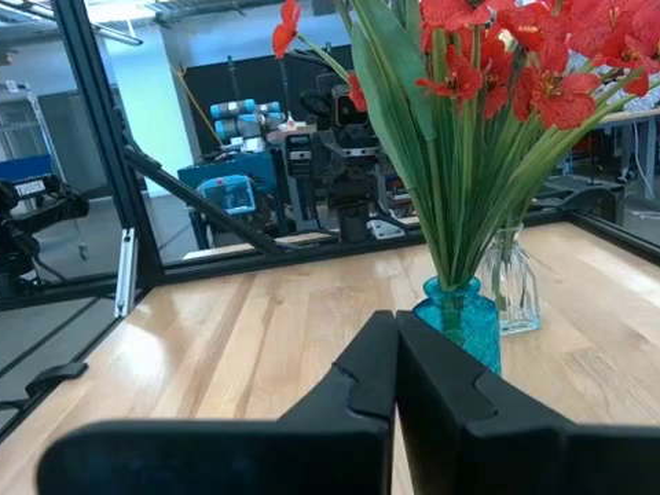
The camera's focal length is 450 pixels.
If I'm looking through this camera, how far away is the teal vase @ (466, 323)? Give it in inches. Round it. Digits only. 10
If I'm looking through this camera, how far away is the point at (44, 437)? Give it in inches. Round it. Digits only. 17
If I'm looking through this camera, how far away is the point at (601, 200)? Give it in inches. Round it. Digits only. 29
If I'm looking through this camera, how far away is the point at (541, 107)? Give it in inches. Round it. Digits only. 7
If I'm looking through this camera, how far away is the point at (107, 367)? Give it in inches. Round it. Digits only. 21
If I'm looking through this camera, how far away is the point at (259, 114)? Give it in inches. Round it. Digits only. 110
